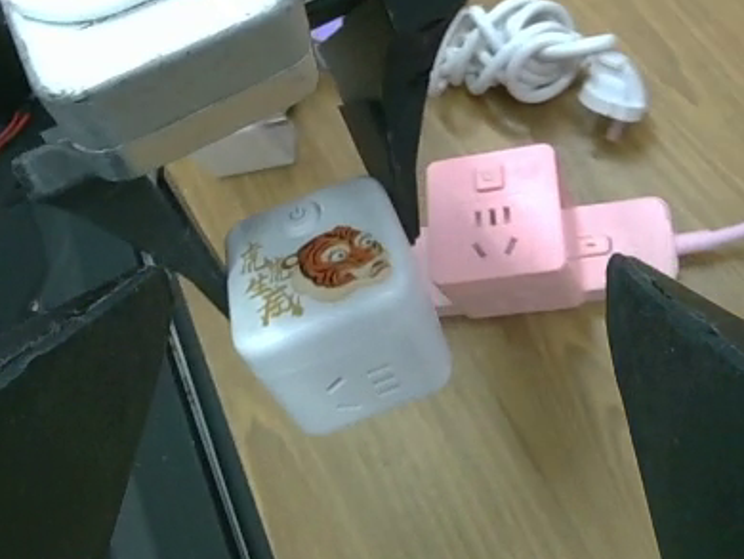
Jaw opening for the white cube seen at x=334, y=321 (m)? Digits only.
0.058
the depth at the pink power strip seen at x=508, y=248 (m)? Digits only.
0.319
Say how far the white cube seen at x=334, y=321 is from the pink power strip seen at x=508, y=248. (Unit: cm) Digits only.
12.0
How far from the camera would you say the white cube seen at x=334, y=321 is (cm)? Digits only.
21.8
